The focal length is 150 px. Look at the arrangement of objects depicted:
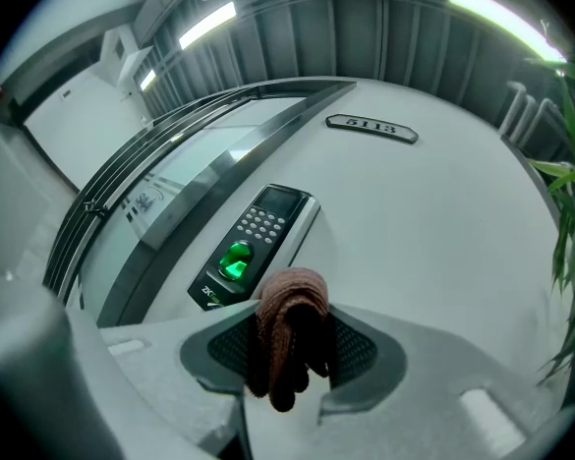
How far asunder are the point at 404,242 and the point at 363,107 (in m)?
0.581

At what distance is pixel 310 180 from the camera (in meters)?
0.246

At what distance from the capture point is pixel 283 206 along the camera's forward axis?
17.7 cm

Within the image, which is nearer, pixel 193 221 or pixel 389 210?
pixel 389 210

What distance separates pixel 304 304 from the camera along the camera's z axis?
3.00 inches

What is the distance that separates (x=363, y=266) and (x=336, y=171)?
17.4cm

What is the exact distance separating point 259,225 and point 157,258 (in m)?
0.160

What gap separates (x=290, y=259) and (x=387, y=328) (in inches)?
4.84

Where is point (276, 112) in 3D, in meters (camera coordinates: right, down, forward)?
(-0.063, -0.627, 0.669)

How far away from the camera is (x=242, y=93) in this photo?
35.26 inches

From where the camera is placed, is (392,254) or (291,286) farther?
(392,254)

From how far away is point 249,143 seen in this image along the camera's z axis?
0.289 m

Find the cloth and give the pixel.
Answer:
[291,295]

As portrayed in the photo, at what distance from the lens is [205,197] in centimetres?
21.9

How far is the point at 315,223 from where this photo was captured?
0.651 ft

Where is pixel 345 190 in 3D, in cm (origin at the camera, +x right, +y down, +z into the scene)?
(9.2, -6.3, 22.1)

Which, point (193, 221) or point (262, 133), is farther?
point (262, 133)

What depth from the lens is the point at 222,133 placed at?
2.064 feet

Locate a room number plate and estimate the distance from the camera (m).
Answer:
(372,128), 0.320 m
